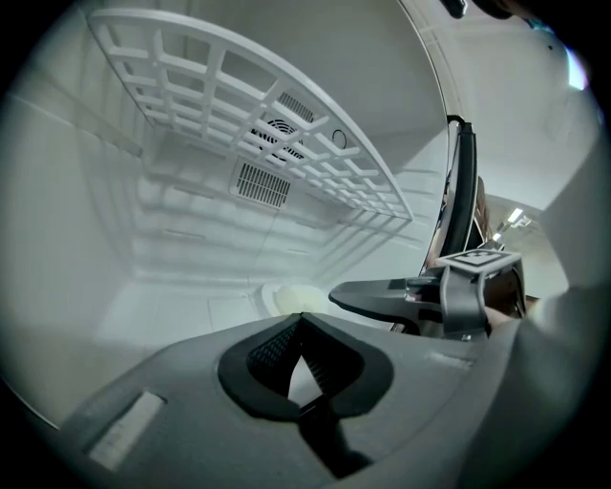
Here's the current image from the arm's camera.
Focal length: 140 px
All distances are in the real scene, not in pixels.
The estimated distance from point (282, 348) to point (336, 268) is nine inches.
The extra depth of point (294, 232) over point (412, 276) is three inches.
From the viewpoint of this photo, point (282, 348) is three inches away.
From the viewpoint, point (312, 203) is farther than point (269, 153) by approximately six inches.
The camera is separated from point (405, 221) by eight inches.
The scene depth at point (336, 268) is twelve inches.
